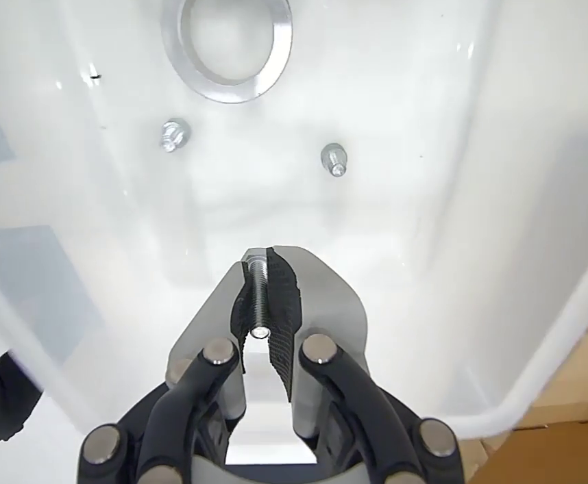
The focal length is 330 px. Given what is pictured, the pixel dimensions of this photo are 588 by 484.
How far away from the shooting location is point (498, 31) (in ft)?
0.464

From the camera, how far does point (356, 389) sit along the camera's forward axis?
0.246 ft

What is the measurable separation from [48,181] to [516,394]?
0.819 feet

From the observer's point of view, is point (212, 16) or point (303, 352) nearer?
point (303, 352)

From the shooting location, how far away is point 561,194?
0.603ft

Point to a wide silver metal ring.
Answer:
(225,27)

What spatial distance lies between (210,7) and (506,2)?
0.395 feet

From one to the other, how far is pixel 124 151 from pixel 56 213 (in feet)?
0.204

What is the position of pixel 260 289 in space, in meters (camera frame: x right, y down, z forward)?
(-0.014, 0.018, 0.123)

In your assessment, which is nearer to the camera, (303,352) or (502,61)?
(303,352)

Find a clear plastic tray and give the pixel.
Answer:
[414,92]

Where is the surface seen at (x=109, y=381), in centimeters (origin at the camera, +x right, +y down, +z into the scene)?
(-17.0, 12.7, 28.3)

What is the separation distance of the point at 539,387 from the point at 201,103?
187mm

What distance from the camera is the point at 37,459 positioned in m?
1.959

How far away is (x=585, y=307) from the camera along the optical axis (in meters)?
0.101

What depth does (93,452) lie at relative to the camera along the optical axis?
6.2 centimetres

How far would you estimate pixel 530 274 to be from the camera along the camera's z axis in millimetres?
216

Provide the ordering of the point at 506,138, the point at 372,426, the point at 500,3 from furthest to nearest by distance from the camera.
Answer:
the point at 506,138 > the point at 500,3 > the point at 372,426

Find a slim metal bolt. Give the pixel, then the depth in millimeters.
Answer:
(258,294), 122 millimeters

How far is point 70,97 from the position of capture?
0.497 feet
